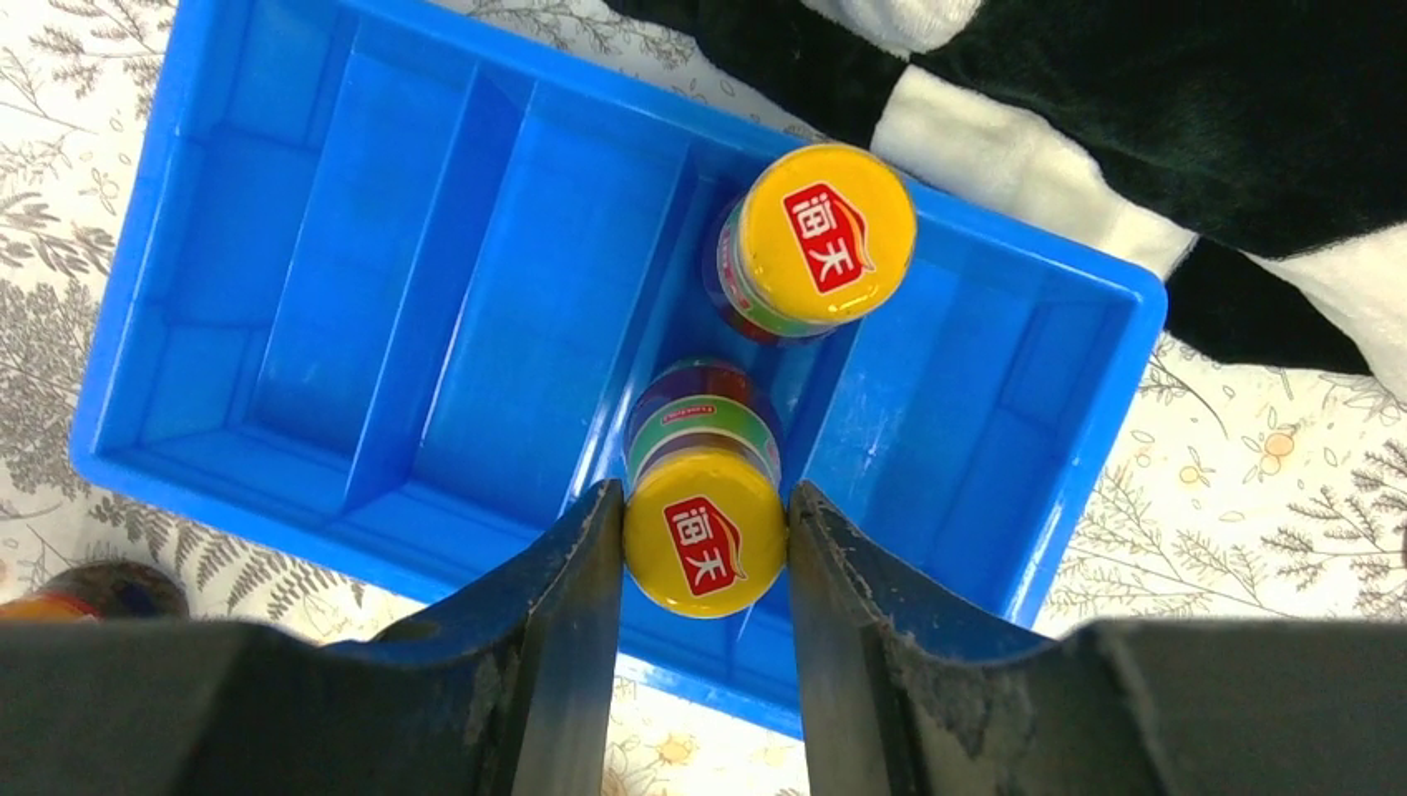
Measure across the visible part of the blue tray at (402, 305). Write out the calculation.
True size ≈ 34.6 cm
Opposite edges: (133, 198), (1069, 532)
Apparent size = √((1069 - 133)² + (532 - 198)²) = 994 px
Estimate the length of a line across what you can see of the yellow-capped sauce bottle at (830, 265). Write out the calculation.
True size ≈ 3.2 cm
Opposite edges: (752, 187), (874, 309)
Apparent size = √((874 - 752)² + (309 - 187)²) = 173 px
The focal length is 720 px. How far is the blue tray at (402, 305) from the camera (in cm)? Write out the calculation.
Distance from the camera = focal length × true size / apparent size = 720 × 34.6 / 994 = 25.1 cm
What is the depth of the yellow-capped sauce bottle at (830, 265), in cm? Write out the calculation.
Distance from the camera = focal length × true size / apparent size = 720 × 3.2 / 173 = 13.3 cm
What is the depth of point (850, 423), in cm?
32.7
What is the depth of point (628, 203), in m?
0.317
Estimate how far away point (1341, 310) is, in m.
0.261
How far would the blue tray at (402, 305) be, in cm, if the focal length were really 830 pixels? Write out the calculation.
Distance from the camera = focal length × true size / apparent size = 830 × 34.6 / 994 = 28.9 cm
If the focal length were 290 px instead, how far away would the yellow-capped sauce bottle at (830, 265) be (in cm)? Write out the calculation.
Distance from the camera = focal length × true size / apparent size = 290 × 3.2 / 173 = 5.4 cm
